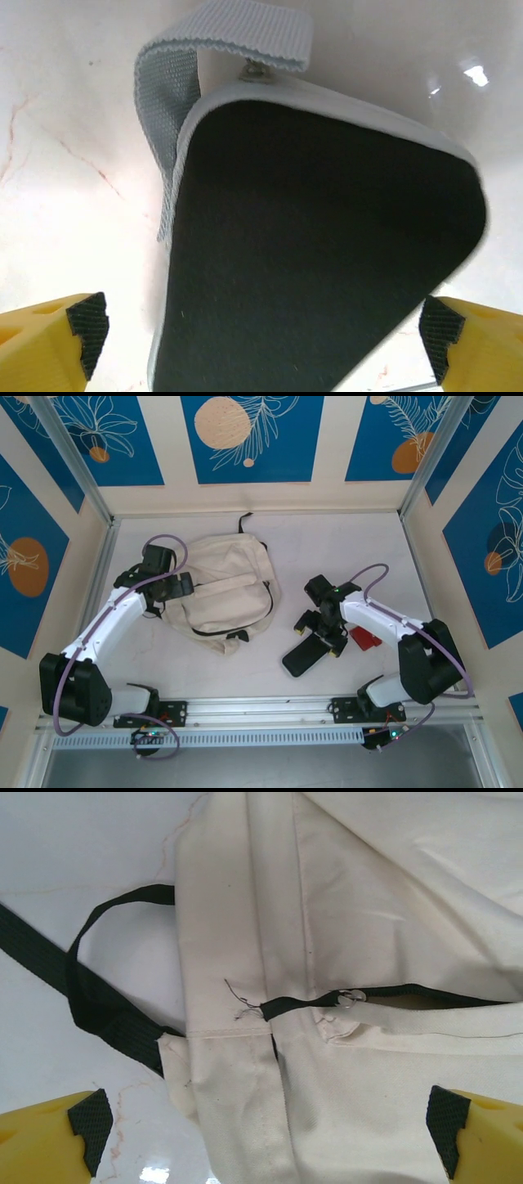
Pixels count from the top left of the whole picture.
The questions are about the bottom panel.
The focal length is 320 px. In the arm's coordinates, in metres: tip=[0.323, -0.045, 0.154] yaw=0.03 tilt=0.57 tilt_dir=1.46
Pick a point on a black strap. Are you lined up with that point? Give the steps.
Black strap: at (90, 1005)
Going straight down, the gripper lands at: (252, 1063)
Error right in the image ~ -0.109 m
Error up in the image ~ 0.038 m
Image right, in the arm's axes = (cos(yaw), sin(yaw)) = (cos(0.03), sin(0.03)) = (1.000, 0.030)
Image up, in the arm's axes = (-sin(yaw), cos(yaw)) = (-0.030, 1.000)
Move = error right * image right + error up * image up = -0.109 * (1.000, 0.030) + 0.038 * (-0.030, 1.000) = (-0.110, 0.035) m
Target = tip + move = (0.323, -0.045) + (-0.110, 0.035) = (0.213, -0.010) m
Distance to move = sqrt((-0.110)**2 + 0.035**2) = 0.115 m
Lined up (within 0.02 m)? 0.115 >= 0.02, so no
